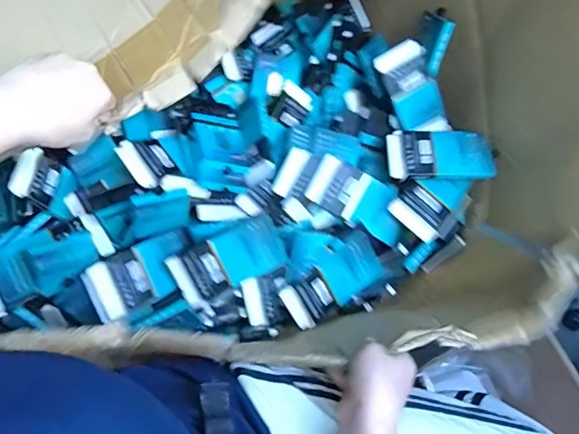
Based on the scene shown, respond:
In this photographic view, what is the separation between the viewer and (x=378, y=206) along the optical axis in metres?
0.710

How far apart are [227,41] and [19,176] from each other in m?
0.396

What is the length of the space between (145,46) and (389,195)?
1.343 ft

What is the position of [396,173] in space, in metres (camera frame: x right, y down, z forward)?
(0.159, -0.066, 0.694)

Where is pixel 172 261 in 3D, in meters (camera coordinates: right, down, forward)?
(-0.158, 0.060, 0.625)

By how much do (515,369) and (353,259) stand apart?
408 mm

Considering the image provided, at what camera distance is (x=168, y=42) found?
1.572ft

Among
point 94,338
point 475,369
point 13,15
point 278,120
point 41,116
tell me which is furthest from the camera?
point 475,369

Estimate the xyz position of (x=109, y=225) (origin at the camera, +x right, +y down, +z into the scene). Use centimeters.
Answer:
(-26.4, 1.3, 67.8)

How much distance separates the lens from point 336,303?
680 millimetres

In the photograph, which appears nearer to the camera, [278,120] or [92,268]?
[92,268]

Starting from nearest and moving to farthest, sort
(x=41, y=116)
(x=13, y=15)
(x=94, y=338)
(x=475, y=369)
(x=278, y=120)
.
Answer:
(x=41, y=116), (x=94, y=338), (x=13, y=15), (x=278, y=120), (x=475, y=369)

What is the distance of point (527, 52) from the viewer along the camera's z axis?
2.210 feet

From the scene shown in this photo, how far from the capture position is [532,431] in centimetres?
47.6

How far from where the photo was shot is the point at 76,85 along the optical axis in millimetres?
387

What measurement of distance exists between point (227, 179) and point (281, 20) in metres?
0.395

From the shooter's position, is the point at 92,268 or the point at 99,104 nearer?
the point at 99,104

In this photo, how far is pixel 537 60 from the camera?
0.666 meters

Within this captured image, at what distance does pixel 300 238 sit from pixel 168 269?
0.191m

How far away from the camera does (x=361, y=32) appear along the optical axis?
856mm

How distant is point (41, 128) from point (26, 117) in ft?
0.042

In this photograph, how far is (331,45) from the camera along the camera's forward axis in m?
0.801

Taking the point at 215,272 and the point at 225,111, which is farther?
the point at 225,111
